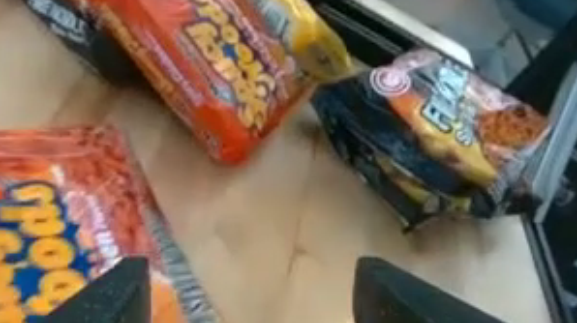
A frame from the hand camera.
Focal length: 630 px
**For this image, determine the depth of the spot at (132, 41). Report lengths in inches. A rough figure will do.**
Around 13 inches

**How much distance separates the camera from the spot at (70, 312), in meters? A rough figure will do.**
Around 0.08 meters

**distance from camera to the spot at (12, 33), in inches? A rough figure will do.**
Around 13 inches

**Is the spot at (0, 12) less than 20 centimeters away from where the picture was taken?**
Nope

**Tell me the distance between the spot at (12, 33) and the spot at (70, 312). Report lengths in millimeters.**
Around 303 millimeters

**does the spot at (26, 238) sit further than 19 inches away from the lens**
Nope

